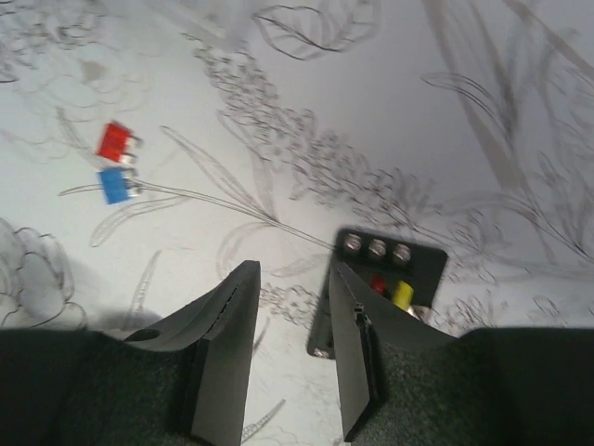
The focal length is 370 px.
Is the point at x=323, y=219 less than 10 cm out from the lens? no
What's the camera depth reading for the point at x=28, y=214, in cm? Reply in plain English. Estimated at 21.0 cm.
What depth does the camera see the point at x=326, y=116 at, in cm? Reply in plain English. Roughly 20.2 cm from the viewpoint.
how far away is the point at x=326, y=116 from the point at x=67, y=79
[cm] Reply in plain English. My estimate is 14.0 cm.
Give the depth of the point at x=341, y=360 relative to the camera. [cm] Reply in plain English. I'd say 11.1 cm.
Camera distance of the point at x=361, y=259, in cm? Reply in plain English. Looks like 21.1 cm.
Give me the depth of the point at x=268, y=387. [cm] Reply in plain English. The depth is 24.3 cm.
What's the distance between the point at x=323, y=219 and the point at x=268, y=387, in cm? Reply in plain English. About 12.1 cm apart.
